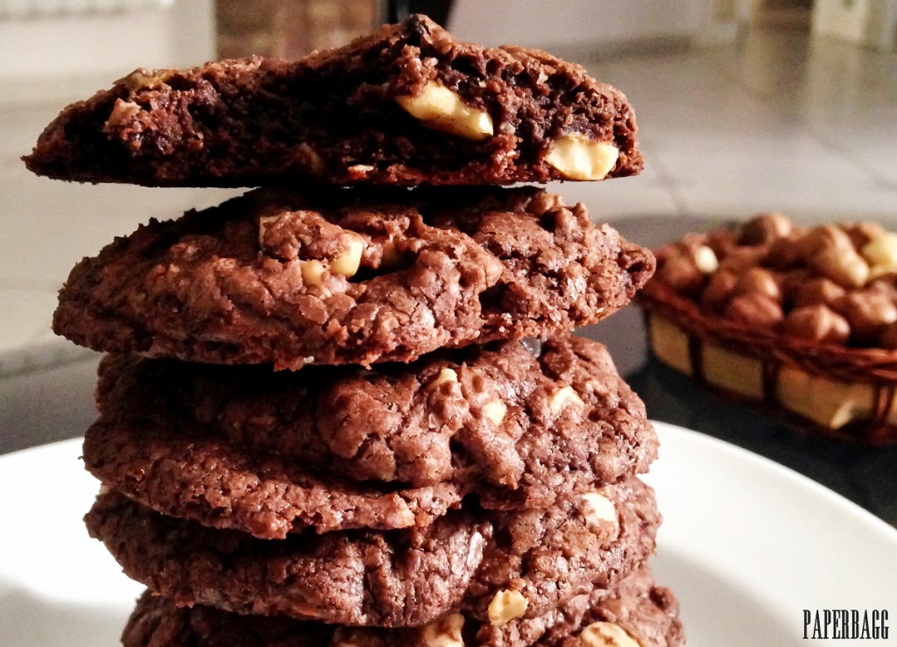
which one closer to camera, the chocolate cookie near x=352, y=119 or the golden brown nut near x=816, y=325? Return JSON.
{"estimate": "chocolate cookie"}
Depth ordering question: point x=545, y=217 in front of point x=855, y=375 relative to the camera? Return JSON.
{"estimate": true}
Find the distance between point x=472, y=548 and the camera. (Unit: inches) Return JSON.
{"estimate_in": 7.4}
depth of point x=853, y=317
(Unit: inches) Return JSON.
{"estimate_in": 11.9}
